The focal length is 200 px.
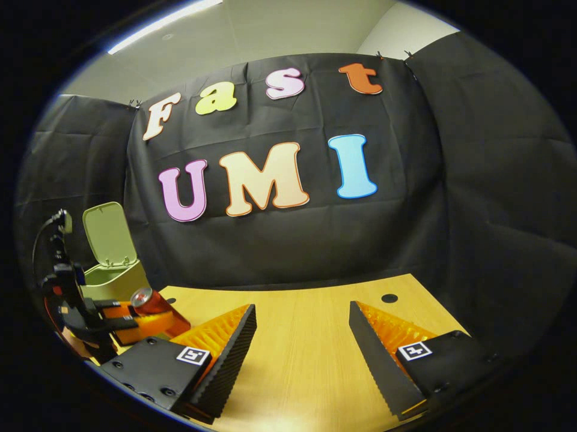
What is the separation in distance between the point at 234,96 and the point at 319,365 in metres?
1.315

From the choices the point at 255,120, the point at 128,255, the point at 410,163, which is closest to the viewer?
the point at 128,255

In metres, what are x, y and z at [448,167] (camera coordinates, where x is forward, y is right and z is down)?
(0.653, 0.708, -0.272)

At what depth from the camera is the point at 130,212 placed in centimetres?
102.1

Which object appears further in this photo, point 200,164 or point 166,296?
point 200,164

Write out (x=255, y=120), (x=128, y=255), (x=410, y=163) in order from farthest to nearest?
(x=255, y=120), (x=410, y=163), (x=128, y=255)

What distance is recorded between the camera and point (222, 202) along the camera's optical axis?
2.948 ft

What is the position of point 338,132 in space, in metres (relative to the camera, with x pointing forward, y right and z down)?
(0.784, 0.211, -0.423)

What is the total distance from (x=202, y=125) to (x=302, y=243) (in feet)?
2.909

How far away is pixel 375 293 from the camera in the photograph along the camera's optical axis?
59.9 cm

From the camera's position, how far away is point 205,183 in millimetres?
910

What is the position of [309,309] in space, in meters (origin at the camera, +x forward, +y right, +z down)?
(0.569, 0.067, 0.340)

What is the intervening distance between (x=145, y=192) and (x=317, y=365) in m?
1.284

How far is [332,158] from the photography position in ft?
2.621

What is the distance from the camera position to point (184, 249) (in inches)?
37.45

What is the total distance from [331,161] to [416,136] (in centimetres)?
43.6

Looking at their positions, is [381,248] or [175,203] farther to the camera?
[175,203]

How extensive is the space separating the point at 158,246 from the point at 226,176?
0.634 metres

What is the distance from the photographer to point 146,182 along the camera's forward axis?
984mm

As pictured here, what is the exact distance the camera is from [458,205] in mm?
628

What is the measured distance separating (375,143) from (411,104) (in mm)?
346

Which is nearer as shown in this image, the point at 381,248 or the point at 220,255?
the point at 381,248

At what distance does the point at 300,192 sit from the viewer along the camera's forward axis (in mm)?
833
